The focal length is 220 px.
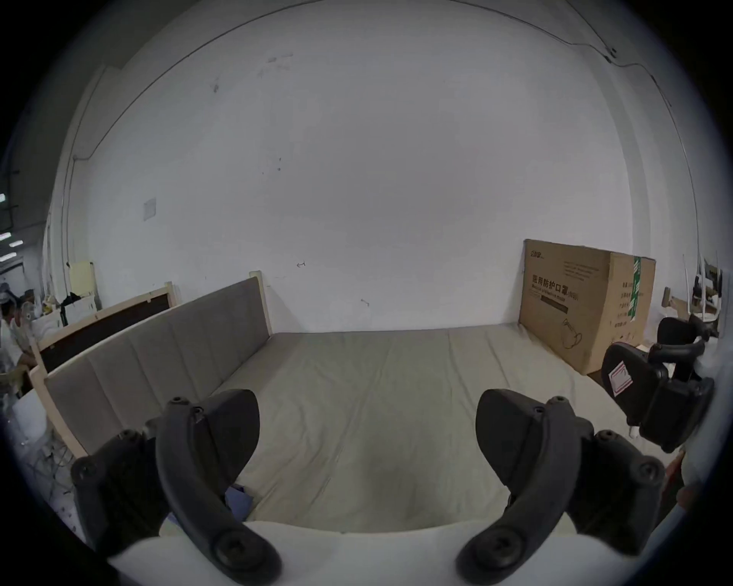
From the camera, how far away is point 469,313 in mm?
1125

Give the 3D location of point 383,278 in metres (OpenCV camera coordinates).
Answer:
(0.088, -0.082, 1.114)

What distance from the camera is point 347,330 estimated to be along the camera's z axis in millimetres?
1204

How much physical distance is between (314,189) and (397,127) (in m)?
0.547

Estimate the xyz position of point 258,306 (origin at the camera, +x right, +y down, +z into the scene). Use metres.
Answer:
(-0.590, 0.065, 1.086)

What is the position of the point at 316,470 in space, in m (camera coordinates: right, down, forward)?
(-0.120, 0.419, 0.396)

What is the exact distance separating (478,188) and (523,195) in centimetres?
29.0

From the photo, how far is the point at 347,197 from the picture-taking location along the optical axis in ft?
3.349

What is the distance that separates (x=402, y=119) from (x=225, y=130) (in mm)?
1085

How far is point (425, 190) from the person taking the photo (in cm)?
98.1

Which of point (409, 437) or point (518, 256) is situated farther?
point (518, 256)

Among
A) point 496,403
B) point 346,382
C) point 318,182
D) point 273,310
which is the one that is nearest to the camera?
point 496,403

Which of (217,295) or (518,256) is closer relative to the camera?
(217,295)

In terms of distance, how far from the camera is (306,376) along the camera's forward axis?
789mm

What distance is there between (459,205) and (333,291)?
0.802 meters

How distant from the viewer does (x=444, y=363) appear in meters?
0.815

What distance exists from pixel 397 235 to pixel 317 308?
0.581m

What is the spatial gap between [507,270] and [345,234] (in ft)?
2.987

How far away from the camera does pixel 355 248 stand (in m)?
1.087

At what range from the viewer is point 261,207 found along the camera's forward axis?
105.6 centimetres

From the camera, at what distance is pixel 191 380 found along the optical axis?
1.852 ft

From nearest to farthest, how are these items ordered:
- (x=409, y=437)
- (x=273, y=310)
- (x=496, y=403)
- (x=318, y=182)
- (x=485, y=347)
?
(x=496, y=403) → (x=409, y=437) → (x=485, y=347) → (x=318, y=182) → (x=273, y=310)
